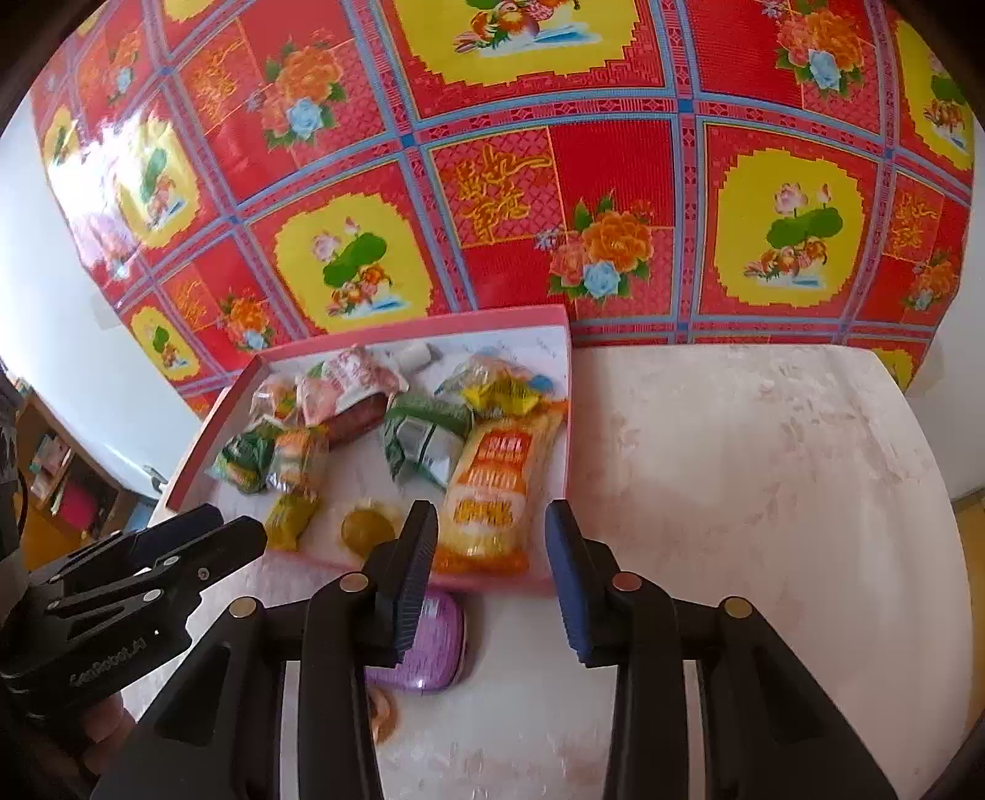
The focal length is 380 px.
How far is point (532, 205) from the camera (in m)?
0.186
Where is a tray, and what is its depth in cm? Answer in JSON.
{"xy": [213, 431], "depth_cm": 25.0}
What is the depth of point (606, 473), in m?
0.182
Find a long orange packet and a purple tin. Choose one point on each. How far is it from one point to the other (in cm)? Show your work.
Long orange packet: at (493, 487), depth ≈ 16.4 cm
Purple tin: at (425, 647), depth ≈ 12.8 cm
Difference across the image ≈ 6.6 cm
Depth difference = 16.4 - 12.8 = 3.6 cm
Straight-line distance = sqrt(difference across the image^2 + depth difference^2) = sqrt(6.6^2 + 3.6^2) = 7.5 cm
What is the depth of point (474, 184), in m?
0.180
